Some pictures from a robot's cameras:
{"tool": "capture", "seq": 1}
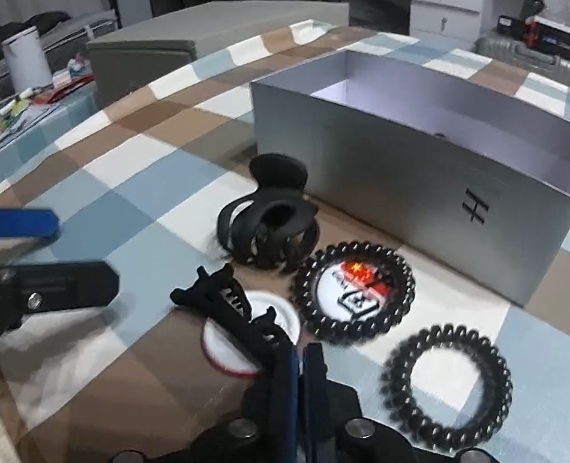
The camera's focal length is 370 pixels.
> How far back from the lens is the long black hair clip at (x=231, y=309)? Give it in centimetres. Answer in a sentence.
The range from the camera to the long black hair clip at (x=231, y=309) is 14.7 cm.
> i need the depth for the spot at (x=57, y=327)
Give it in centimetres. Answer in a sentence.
From where the picture was taken, the spot at (x=57, y=327) is about 15.9 cm away.
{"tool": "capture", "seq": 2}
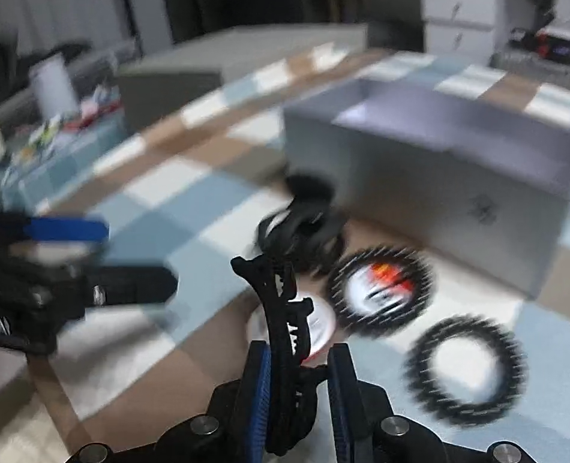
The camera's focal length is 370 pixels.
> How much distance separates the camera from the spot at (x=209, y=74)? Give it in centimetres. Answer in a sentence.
The spot at (x=209, y=74) lies at roughly 47.9 cm from the camera.
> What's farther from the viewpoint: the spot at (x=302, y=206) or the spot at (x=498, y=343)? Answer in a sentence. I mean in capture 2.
Of the pair the spot at (x=302, y=206) and the spot at (x=498, y=343), the one farther out is the spot at (x=302, y=206).
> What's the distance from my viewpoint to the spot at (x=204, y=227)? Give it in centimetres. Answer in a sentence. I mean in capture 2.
The spot at (x=204, y=227) sits 24.8 cm from the camera.
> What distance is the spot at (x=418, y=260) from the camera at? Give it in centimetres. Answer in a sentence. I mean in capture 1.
The spot at (x=418, y=260) has a depth from the camera of 17.6 cm.
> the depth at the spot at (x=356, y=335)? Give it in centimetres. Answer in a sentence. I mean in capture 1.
The camera's distance to the spot at (x=356, y=335) comes out to 13.8 cm.
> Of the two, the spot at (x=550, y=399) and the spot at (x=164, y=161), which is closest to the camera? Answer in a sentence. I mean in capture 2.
Weighing the spot at (x=550, y=399) against the spot at (x=164, y=161) for camera distance, the nearer is the spot at (x=550, y=399).
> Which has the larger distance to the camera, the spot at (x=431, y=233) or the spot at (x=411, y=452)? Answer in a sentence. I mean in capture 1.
Of the pair the spot at (x=431, y=233) and the spot at (x=411, y=452), the one farther out is the spot at (x=431, y=233).
